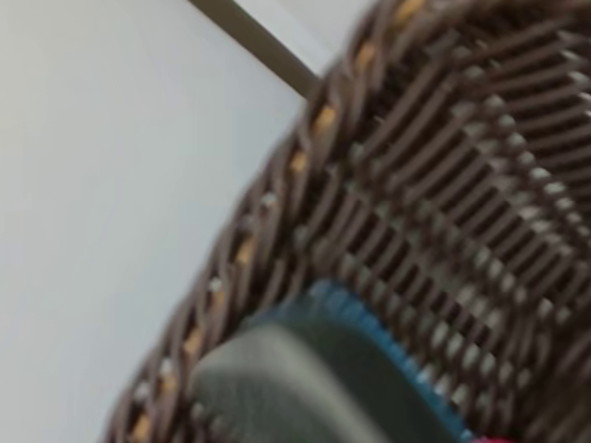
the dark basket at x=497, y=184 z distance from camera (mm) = 212
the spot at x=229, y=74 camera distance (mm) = 232
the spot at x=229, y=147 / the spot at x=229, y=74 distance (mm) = 19
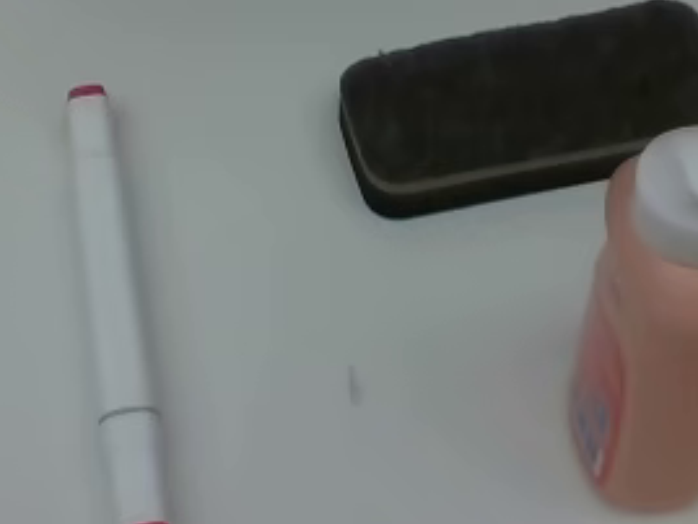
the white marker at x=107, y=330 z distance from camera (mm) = 413
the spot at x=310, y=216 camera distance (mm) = 454
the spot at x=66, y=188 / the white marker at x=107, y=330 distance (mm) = 65
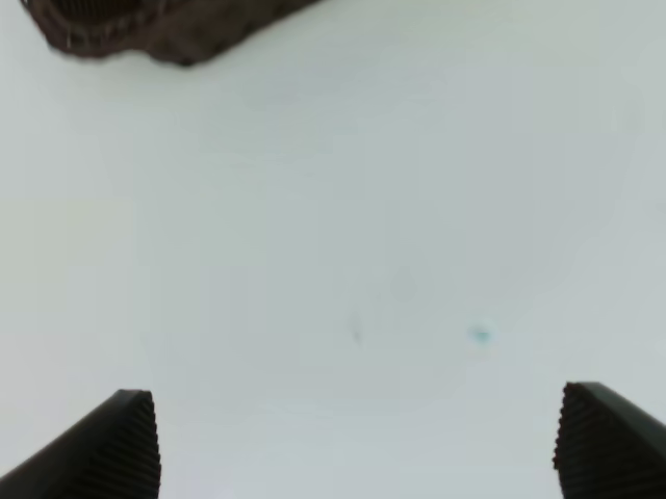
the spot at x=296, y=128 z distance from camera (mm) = 393
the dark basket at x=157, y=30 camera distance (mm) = 312
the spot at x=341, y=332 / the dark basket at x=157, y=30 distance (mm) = 193
